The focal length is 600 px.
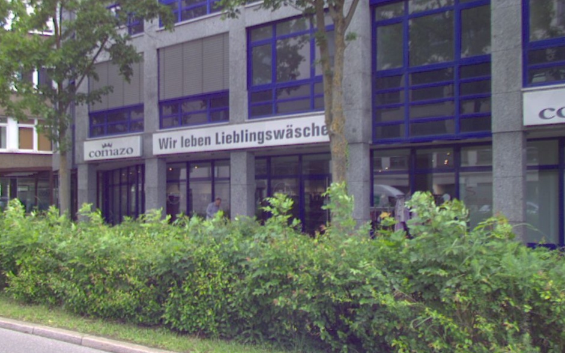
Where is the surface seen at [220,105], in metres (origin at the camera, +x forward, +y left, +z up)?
(18.90, 1.98, 2.18)

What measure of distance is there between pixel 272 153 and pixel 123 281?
13.0m

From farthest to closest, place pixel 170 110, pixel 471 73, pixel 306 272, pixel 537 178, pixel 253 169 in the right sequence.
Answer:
pixel 170 110, pixel 253 169, pixel 537 178, pixel 471 73, pixel 306 272

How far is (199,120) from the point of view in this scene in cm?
1938

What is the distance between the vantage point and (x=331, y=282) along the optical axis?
5580 mm

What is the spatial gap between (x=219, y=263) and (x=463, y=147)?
42.3ft

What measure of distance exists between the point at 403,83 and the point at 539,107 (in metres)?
3.52

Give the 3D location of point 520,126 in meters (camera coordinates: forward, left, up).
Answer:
(14.27, -5.16, 1.06)

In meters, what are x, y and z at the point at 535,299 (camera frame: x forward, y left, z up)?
(4.97, -1.93, -0.93)

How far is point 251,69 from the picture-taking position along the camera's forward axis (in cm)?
1844

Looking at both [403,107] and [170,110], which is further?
[170,110]

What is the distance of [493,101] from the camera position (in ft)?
50.0

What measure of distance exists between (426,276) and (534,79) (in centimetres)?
1015

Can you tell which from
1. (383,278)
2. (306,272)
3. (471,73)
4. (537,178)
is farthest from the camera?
(537,178)

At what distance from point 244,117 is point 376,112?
3.91 m

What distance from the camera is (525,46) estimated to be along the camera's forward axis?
14464 millimetres

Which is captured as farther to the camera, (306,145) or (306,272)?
(306,145)

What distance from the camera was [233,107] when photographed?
1846 cm

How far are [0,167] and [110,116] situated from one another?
43.0ft

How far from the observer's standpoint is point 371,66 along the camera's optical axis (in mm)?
16761

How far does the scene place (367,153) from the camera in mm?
16361

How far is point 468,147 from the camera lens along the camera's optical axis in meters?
18.0

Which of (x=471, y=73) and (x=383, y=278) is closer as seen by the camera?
(x=383, y=278)
